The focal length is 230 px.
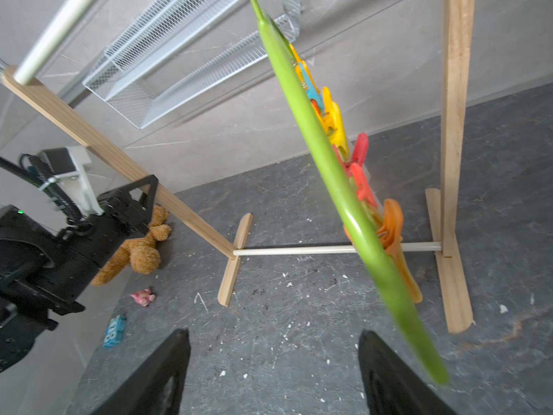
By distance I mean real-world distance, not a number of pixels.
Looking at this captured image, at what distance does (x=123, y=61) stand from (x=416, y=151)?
2.220ft

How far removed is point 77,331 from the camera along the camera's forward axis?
66.6 centimetres

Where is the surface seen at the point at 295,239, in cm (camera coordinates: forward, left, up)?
(52.6, -4.3, -6.7)

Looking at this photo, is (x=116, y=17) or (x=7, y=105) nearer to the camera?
(x=116, y=17)

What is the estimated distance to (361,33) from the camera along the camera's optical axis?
1.459ft

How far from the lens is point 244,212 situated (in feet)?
2.174

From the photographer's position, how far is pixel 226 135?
2.220 feet

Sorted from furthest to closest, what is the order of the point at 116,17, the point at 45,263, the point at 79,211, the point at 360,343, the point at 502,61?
the point at 116,17 → the point at 502,61 → the point at 79,211 → the point at 45,263 → the point at 360,343

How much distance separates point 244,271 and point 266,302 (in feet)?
0.322

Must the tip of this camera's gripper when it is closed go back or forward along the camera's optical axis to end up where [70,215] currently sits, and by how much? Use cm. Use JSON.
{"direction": "forward", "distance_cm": 19.5}

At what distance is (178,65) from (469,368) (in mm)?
738

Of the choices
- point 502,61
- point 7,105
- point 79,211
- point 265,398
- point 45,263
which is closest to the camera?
point 45,263

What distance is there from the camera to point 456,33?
153mm

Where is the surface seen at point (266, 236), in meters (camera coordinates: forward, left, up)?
(0.573, 0.025, -0.065)

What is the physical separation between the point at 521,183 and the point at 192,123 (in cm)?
72.5

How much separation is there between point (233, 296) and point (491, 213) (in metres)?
0.500

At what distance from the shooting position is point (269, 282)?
498 mm

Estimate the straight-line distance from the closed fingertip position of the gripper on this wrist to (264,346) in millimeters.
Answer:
385

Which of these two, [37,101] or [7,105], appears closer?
[37,101]

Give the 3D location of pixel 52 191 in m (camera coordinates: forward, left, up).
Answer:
(0.276, 0.267, 0.018)

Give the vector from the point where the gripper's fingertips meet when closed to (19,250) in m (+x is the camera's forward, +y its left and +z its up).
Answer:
(0.146, 0.268, 0.009)

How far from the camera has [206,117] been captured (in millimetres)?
643

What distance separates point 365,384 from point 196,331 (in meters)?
0.523

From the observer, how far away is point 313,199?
0.562 meters

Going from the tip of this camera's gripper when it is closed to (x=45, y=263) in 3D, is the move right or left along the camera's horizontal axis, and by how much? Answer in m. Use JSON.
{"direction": "left", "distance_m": 0.262}

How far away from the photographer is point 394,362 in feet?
0.237

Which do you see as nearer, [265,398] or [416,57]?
[265,398]
